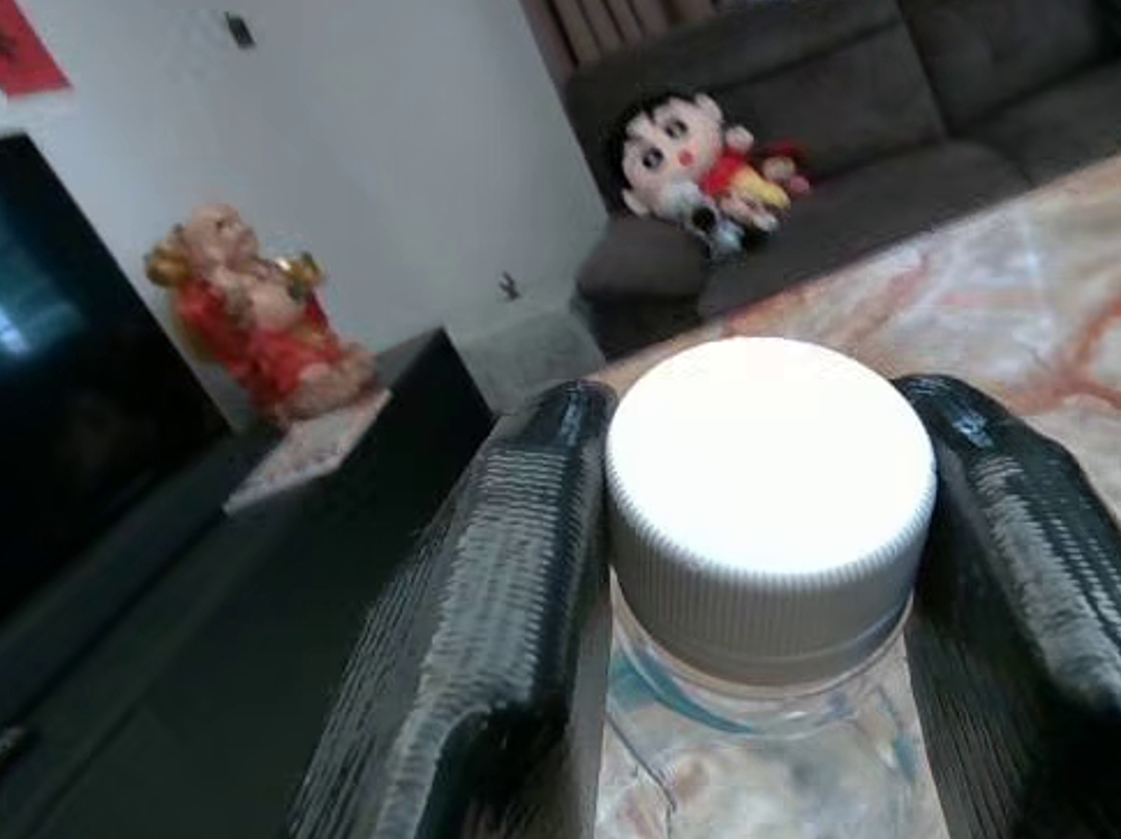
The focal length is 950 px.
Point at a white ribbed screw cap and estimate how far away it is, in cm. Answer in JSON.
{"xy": [766, 484], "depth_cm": 8.1}
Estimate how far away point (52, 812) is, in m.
0.849
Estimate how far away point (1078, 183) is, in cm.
70.4
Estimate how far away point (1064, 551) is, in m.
0.066
